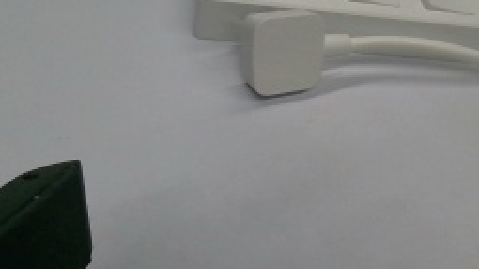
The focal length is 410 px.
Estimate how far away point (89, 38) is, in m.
0.202
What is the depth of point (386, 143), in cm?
18.9
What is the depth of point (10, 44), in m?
0.193
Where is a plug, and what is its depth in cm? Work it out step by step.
Position in the image: (282, 34)
Edges: (241, 52), (322, 52)
Size in pixels = 322 - 241 = 81 px
Physical size ~ 3.7 cm
Depth = focal length * physical size / size in pixels = 410 * 3.7 / 81 = 18.7 cm
